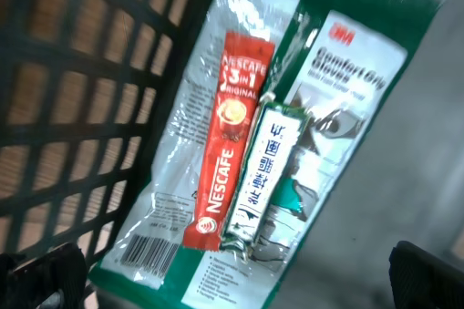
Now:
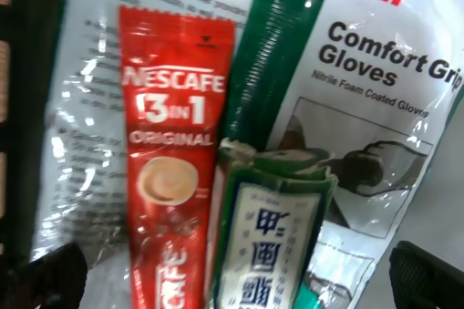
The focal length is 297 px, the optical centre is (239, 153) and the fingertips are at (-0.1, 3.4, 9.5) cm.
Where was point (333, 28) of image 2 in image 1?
[320, 50]
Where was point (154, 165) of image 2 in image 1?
[228, 102]
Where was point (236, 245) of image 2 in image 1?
[260, 138]
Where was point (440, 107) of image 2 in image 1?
[371, 96]
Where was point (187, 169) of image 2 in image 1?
[242, 107]
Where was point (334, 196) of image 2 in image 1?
[311, 131]
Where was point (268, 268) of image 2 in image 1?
[273, 154]
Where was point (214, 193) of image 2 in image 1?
[253, 120]
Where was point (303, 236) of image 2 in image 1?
[291, 141]
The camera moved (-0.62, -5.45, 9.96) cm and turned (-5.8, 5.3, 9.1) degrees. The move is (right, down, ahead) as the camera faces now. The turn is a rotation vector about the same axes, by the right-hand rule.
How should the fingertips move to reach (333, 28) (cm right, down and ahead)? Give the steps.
Same point in image 1: (320, 50)
Lens distortion: small
Without the rotation = (320, 50) rotated by (5.8, -5.3, -9.1) degrees = (274, 8)
Shift in x = 274 - 333 = -59 px
Pixels from centre = 274 - 239 = 35 px
Depth = (focal length × move right - pixels from centre × move ahead) / shift = (297 × (-0.62) - 35 × 9.96) / (-59) = (-184.14 - 348.6) / (-59) = -532.74 / (-59) = 9.0 cm
Right of the camera = (x - centre x) × depth / focal length = (333 - 239) × 9.0 / 297 = 2.8 cm
Down from the camera = (y - centre y) × depth / focal length = (28 - 153) × 9.0 / 297 = -3.8 cm
Offset = (right, down, depth) - fingertips = (2.8, -3.8, 9.0) - (-0.1, 3.4, 9.5) = (2.9, -7.2, -0.5) cm
Would closing now pinch that exact spot? no
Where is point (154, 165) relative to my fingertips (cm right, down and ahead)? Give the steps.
Same point in image 1: (228, 102)
Lens distortion: small
Without the rotation = (228, 102) rotated by (5.8, -5.3, -9.1) degrees = (189, 75)
Shift in y = 75 - 165 = -90 px
Pixels from centre = 75 - 153 = -78 px
Depth = (focal length × move down - pixels from centre × move ahead) / shift = (297 × (-5.45) - (-78) × 9.96) / (-90) = (-1618.65 - (-776.88)) / (-90) = -841.77 / (-90) = 9.4 cm
Right of the camera = (x - centre x) × depth / focal length = (154 - 239) × 9.4 / 297 = -2.7 cm
Down from the camera = (y - centre y) × depth / focal length = (165 - 153) × 9.4 / 297 = 0.4 cm
Offset = (right, down, depth) - fingertips = (-2.7, 0.4, 9.4) - (-0.1, 3.4, 9.5) = (-2.6, -3.0, -0.1) cm
Would closing now pinch that exact spot? no
